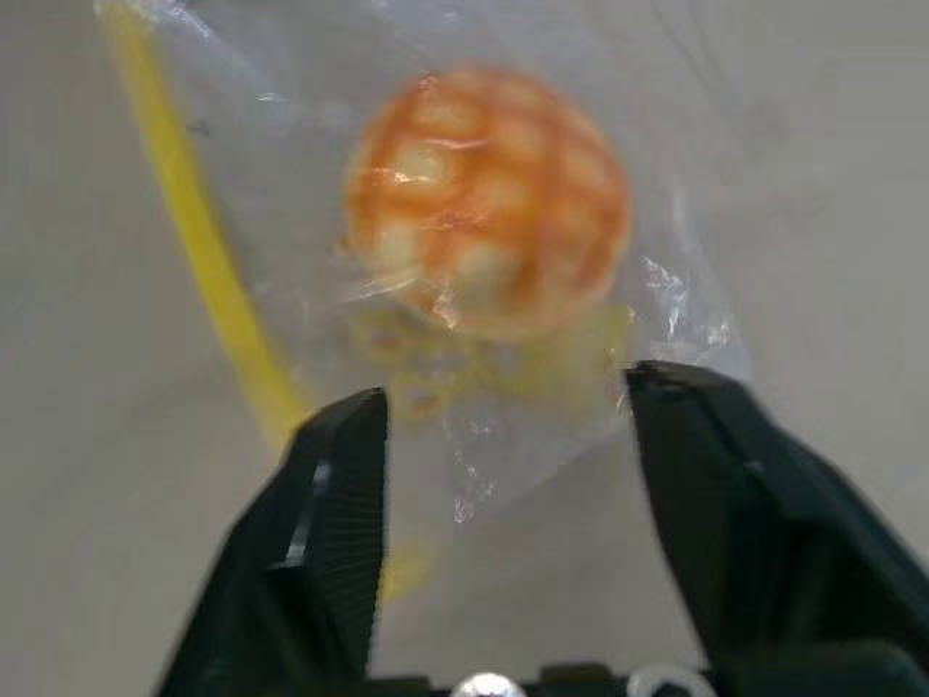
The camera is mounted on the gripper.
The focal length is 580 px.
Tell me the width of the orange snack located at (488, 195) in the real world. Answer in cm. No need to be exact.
about 7 cm

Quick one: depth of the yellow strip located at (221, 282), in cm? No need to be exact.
about 15 cm

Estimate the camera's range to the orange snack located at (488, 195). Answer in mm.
about 138 mm

